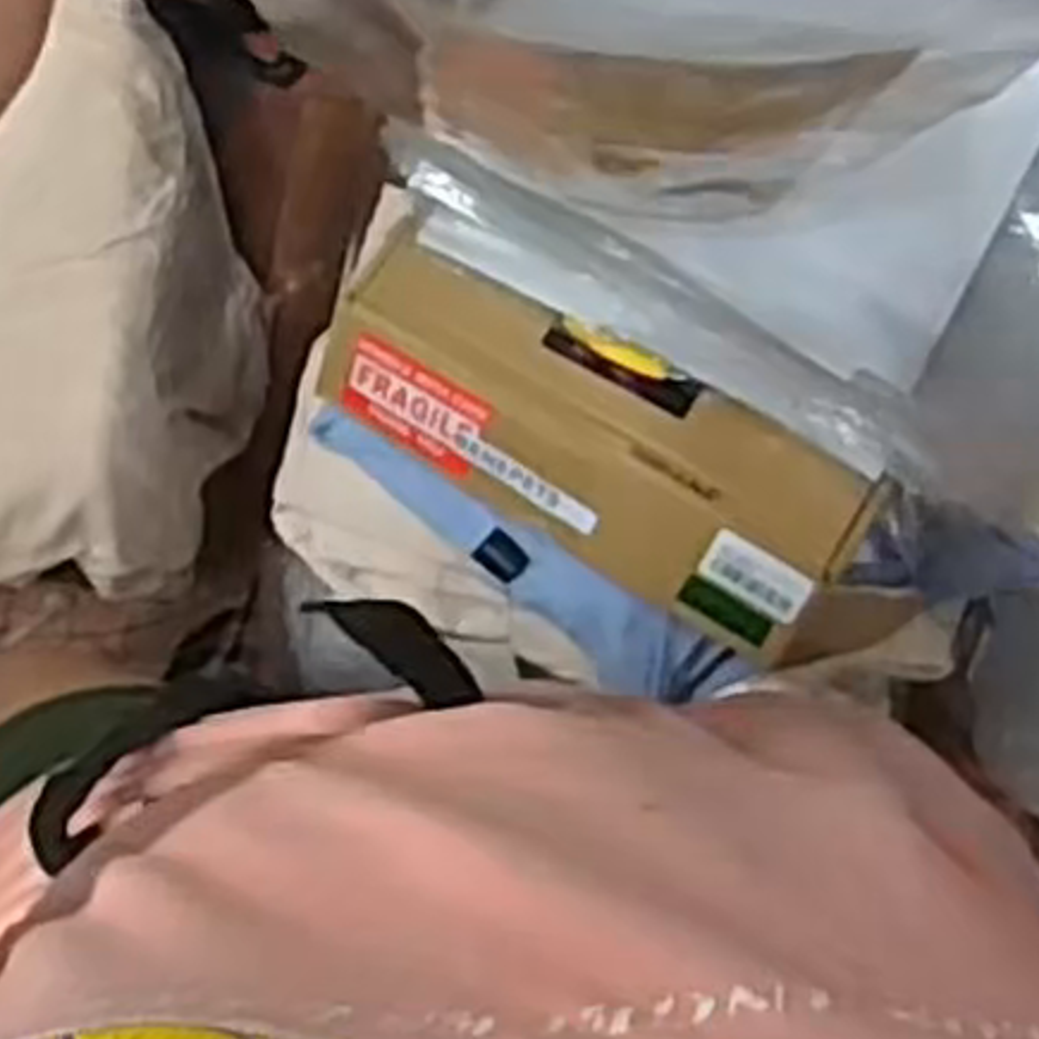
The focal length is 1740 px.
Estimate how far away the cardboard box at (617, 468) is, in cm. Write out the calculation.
Endpoints: (341, 299), (912, 633)
Real size ≈ 32.6 cm
Size in pixels = √((912 - 341)² + (633 - 299)²) = 662 px
Distance = focal length × real size / size in pixels = 1740 × 32.6 / 662 = 85.7 cm
